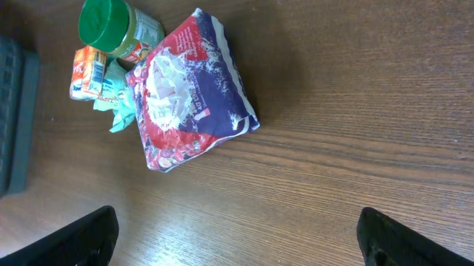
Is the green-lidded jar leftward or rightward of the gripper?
left
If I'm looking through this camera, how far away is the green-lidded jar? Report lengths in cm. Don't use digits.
twenty-seven centimetres
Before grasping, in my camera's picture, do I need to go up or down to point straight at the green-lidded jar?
up
